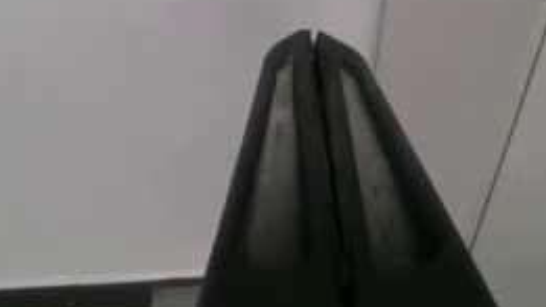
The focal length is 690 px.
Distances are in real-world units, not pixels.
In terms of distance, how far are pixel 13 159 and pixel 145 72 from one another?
0.637 ft

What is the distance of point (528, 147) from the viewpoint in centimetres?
39.9

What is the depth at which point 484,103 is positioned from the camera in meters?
0.423

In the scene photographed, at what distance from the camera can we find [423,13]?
52.0 cm

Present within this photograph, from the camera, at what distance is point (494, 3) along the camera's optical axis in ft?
1.289

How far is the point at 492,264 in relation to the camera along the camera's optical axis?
0.488 meters

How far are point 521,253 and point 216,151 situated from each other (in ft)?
1.237

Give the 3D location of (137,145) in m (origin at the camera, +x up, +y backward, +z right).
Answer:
(0.010, -0.751, -0.150)

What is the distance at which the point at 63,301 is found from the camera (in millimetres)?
937

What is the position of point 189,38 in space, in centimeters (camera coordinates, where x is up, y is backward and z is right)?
(11.1, -65.1, -8.1)

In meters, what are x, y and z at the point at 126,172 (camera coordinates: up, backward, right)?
(-0.020, -0.781, -0.167)

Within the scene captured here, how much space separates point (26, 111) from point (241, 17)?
248 millimetres

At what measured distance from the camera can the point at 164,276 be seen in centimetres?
92.7

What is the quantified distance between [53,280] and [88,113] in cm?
30.9

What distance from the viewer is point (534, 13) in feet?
1.133

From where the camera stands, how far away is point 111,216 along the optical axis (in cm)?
83.5
